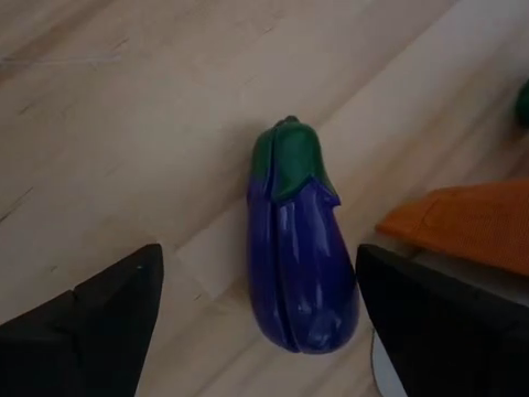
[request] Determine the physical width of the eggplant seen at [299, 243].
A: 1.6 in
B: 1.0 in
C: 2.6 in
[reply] B: 1.0 in
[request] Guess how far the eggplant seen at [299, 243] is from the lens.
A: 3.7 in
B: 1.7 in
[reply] A: 3.7 in
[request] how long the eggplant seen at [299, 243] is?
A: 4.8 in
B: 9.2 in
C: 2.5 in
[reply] C: 2.5 in
